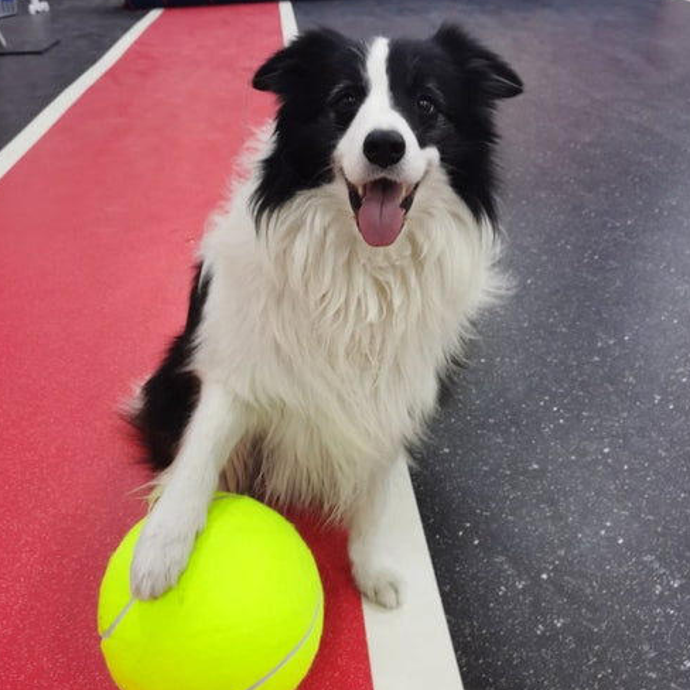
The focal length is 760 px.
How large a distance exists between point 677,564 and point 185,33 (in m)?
6.66

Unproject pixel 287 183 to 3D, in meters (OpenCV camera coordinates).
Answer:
(-0.12, -0.34, 1.58)

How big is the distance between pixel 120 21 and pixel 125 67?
2358 mm

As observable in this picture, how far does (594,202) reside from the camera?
3.61 meters

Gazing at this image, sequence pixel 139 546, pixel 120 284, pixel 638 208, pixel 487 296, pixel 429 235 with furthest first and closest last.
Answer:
pixel 638 208
pixel 120 284
pixel 487 296
pixel 429 235
pixel 139 546

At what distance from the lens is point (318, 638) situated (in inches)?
54.9

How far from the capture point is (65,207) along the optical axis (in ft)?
11.2

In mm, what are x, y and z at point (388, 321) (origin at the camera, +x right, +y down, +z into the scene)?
(91, -50, 1621)

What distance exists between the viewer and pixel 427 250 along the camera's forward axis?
5.28ft

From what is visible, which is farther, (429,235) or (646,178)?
(646,178)

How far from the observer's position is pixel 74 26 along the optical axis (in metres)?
7.56

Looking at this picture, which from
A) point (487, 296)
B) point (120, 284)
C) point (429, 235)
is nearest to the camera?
point (429, 235)

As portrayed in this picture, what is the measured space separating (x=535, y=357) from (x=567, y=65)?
425 cm

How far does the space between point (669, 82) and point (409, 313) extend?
4764 mm

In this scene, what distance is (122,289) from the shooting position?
277cm

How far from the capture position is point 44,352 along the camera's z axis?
7.91 ft

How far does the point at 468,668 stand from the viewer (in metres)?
1.52

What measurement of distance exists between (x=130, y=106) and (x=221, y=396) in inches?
152

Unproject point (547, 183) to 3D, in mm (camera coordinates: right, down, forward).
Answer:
(1016, -812, 3832)

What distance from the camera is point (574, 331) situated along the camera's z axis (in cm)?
262

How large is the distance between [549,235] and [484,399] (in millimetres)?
1265

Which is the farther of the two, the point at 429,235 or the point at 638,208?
the point at 638,208

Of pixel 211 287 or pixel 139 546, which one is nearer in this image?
pixel 139 546
